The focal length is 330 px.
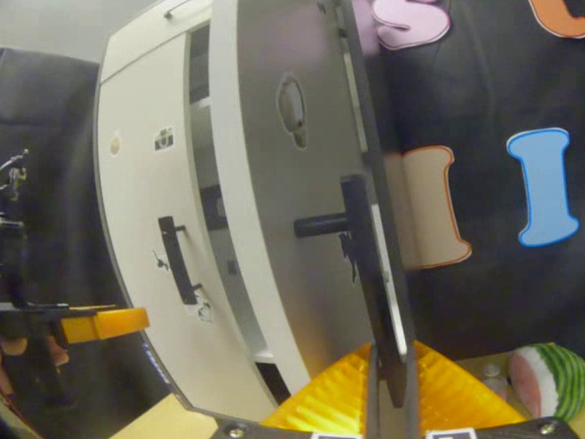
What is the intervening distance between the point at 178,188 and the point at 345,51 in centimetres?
30.5

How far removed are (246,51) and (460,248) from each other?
0.676 metres

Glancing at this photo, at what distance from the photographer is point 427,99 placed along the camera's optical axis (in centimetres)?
60.8

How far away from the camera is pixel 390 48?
62.3cm

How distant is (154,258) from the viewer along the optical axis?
47.9cm

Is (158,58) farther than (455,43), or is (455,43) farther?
(455,43)

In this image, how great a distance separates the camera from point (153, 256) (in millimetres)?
479

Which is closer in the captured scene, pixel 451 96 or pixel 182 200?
pixel 182 200

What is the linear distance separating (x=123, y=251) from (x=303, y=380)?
49.7 centimetres

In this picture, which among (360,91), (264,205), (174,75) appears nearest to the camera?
(264,205)

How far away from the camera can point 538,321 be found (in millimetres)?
588

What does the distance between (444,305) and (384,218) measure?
0.503 meters

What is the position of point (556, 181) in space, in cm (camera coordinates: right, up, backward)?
(56.4, 9.7, -50.4)

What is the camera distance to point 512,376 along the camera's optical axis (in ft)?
1.657

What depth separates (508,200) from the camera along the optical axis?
57.0cm

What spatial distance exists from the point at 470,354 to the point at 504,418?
2.687ft

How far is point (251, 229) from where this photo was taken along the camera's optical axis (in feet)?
0.381

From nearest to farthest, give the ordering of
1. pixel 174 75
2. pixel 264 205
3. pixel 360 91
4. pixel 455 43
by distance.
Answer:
pixel 264 205
pixel 360 91
pixel 174 75
pixel 455 43

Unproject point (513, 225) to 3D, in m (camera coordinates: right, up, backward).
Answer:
(0.484, -0.018, -0.575)

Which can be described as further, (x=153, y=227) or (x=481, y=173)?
(x=481, y=173)

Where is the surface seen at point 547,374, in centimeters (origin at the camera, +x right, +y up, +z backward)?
(44.5, -34.6, -37.9)

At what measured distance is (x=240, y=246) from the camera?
0.119 metres

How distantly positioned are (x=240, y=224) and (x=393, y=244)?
0.818 feet
